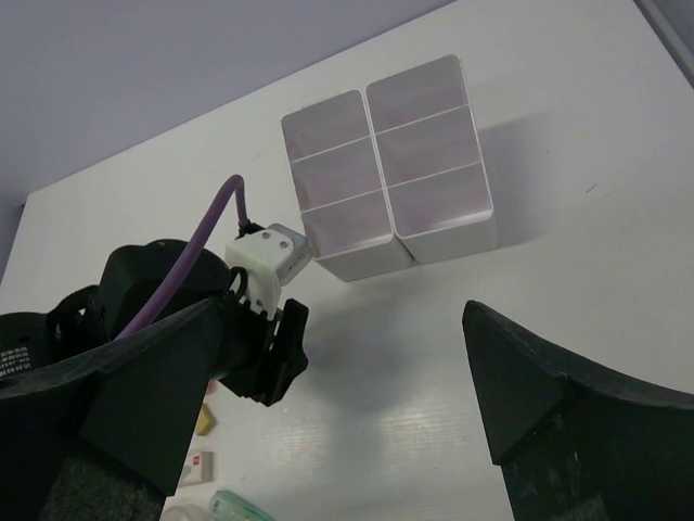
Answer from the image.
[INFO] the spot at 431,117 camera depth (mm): 401
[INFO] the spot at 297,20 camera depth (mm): 618
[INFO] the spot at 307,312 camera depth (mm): 369
